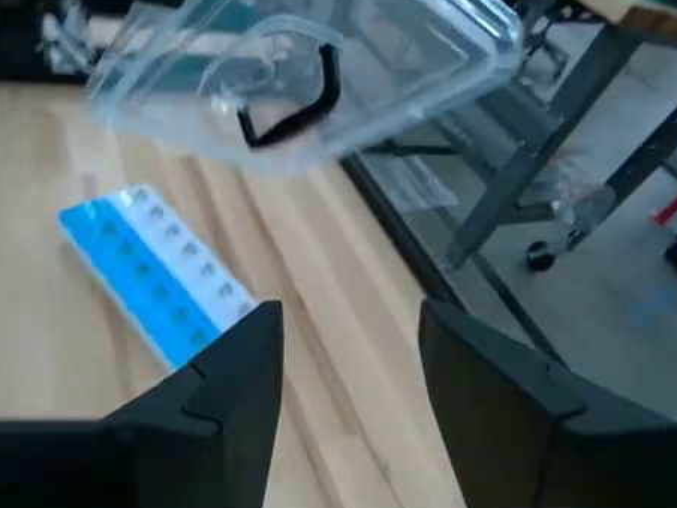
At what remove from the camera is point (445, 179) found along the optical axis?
7.650ft

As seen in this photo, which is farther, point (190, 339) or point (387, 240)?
point (387, 240)

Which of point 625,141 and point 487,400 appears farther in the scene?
point 625,141

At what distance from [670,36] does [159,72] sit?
4.165 ft

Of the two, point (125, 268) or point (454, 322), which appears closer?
point (454, 322)

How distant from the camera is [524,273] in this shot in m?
2.029

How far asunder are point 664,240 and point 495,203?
5.704ft

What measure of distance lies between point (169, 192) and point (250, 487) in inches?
18.78

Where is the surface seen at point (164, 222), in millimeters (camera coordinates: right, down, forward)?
(-159, -29, 434)

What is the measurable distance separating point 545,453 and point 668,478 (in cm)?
1.9

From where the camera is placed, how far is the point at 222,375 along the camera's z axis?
7.0 cm

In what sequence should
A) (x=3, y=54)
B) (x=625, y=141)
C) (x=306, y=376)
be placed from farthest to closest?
(x=625, y=141)
(x=3, y=54)
(x=306, y=376)

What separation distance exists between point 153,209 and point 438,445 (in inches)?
12.83

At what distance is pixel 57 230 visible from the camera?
42.7 cm

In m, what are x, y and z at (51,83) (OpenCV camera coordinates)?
(-0.349, -0.208, 0.563)

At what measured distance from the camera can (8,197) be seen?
16.99 inches

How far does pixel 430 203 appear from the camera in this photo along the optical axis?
2162 mm

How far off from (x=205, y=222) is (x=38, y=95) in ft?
0.875

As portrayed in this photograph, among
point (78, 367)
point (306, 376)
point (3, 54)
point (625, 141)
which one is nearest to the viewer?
point (78, 367)

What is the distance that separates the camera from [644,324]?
81.30 inches

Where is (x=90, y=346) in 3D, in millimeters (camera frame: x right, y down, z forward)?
(-193, 72, 366)

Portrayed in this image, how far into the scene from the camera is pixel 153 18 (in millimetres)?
243

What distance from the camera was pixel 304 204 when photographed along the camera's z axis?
0.570 metres
